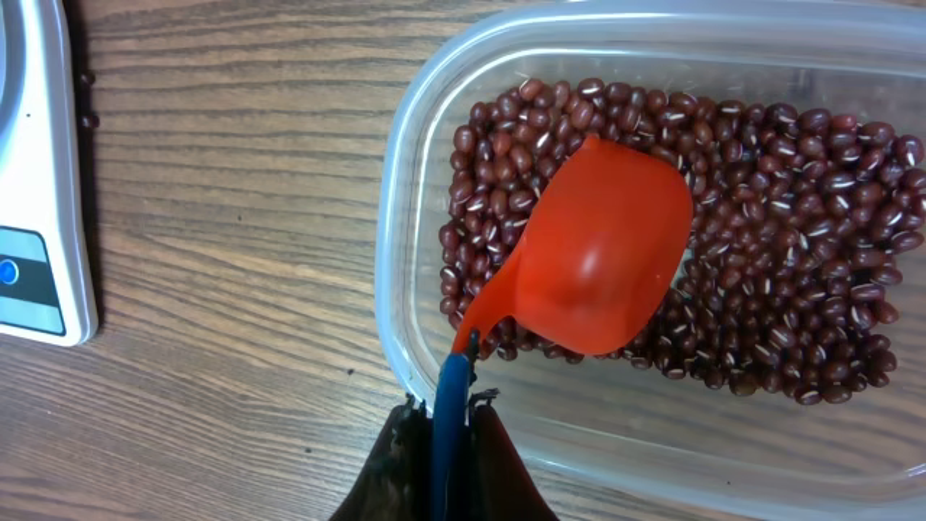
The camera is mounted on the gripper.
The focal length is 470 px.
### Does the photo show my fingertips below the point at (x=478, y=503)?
no

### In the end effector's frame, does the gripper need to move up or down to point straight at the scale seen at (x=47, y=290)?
down

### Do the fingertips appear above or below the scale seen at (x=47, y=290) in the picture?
below

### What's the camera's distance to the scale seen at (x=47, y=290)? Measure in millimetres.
228

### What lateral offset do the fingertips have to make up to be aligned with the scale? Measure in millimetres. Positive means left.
203

